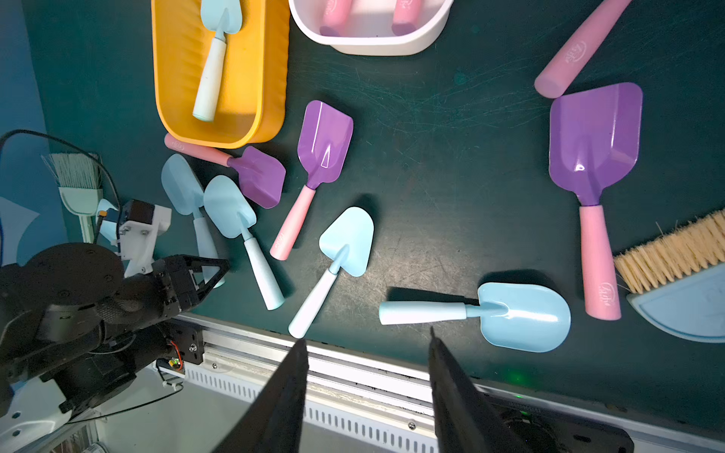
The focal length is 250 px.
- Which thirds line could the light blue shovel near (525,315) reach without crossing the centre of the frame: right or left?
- right
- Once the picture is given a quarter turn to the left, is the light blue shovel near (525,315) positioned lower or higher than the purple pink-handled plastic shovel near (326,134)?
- higher
